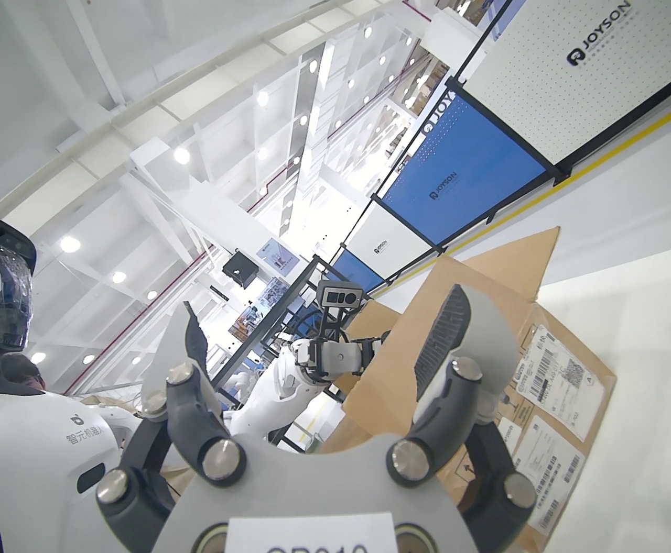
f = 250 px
Quick one: the labelled box wall seen at [550, 377] or the spot at pixel [594, 194], which is farther out from the camera?

the spot at pixel [594, 194]

I want to know how far the spot at pixel [294, 375] is from the labelled box wall seen at [550, 377]. In cm, please.

35 centimeters

Estimate the distance from the camera to the spot at pixel [516, 226]. In cm, please.

207 centimeters

